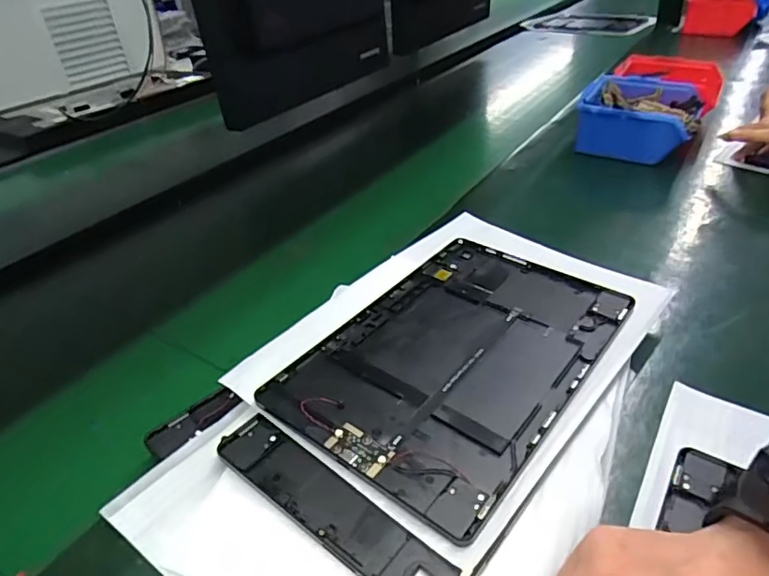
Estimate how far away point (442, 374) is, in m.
0.374
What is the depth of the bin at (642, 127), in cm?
68.3
